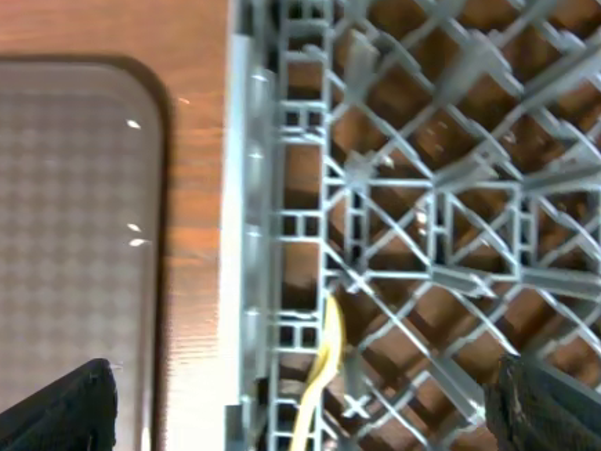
Q1. Measure the point at (391, 393) to the point at (398, 136), straight line. [cm] Leave out the unit.
A1. 15.9

Q2. Checking: how far is the point at (67, 17) from my camera right now? [cm] Leave out the unit.
A2. 30.2

Q3. Tell me the distance from the viewpoint to the point at (391, 393). [cm] Leave out the unit.
A3. 28.0

Q4. How far is the point at (8, 370) from me, looking through this camera? [cm] Leave out the unit.
A4. 29.5

